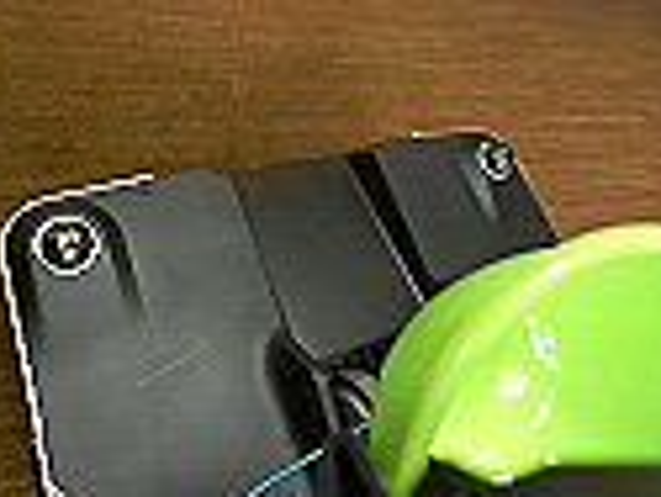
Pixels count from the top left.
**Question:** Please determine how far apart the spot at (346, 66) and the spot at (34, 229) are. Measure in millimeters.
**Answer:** 649

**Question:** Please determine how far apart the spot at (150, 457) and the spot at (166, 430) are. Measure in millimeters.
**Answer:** 23

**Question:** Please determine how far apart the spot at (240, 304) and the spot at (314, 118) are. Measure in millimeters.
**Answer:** 405

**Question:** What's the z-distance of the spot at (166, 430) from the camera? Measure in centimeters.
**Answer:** 39.5

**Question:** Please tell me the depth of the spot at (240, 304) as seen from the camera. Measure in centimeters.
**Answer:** 45.4

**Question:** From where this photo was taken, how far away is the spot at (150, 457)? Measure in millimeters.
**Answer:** 385

